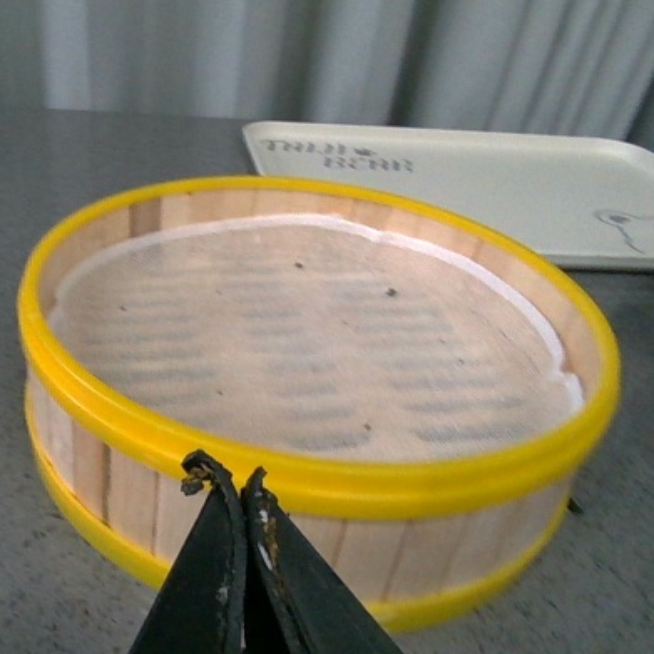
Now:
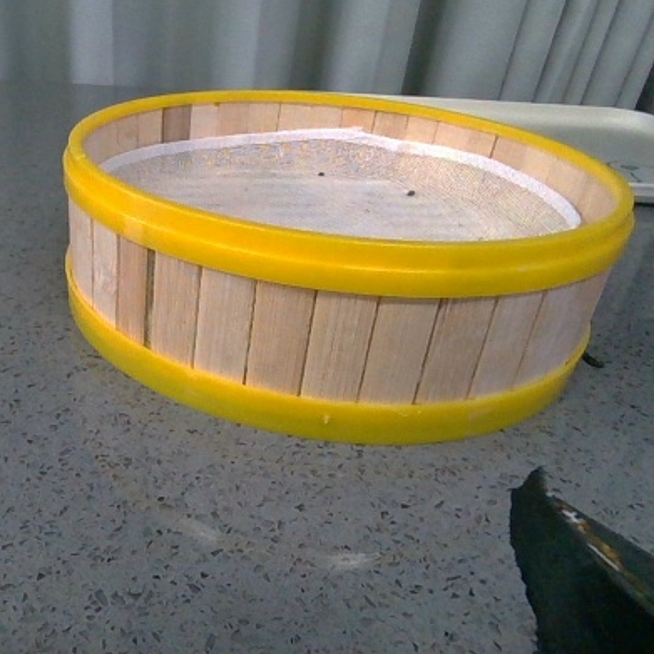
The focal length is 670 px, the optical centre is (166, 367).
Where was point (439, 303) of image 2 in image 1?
[407, 522]
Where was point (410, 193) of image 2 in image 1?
[390, 292]
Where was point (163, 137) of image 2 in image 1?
[131, 233]
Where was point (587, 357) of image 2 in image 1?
[568, 502]
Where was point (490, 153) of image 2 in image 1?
[474, 255]
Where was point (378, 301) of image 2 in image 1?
[344, 522]
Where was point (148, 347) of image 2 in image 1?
[107, 525]
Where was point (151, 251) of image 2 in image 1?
[106, 446]
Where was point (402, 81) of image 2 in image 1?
[389, 105]
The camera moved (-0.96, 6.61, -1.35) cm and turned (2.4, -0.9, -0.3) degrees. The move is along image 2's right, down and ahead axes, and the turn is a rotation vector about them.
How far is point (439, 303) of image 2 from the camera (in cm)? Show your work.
In image 1: (407, 522)
Lens distortion: small
Without the rotation = (407, 522) rotated by (-2.4, 0.9, 0.3) degrees = (421, 554)
Shift in y = 554 − 303 = 251 px
Pixels from centre = 554 − 367 = 187 px
Depth = (focal length × move down − pixels from centre × move ahead) ÷ shift = (670 × 6.61 − 187 × (-1.35)) ÷ 251 = (4428.7 − (-252.45)) ÷ 251 = 4681.15 ÷ 251 = 18.6 cm
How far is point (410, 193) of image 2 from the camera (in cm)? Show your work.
In image 1: (390, 292)
Lens distortion: small
Without the rotation = (390, 292) rotated by (-2.4, 0.9, 0.3) degrees = (401, 321)
Shift in y = 321 − 193 = 128 px
Pixels from centre = 321 − 367 = -46 px
Depth = (focal length × move down − pixels from centre × move ahead) ÷ shift = (670 × 6.61 − (-46) × (-1.35)) ÷ 128 = (4428.7 − 62.1) ÷ 128 = 4366.6 ÷ 128 = 34.1 cm
